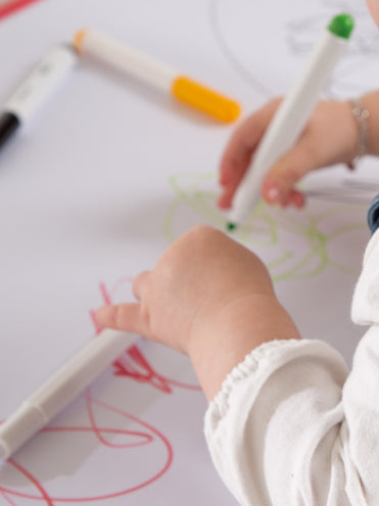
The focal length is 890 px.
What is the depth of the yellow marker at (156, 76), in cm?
67.8
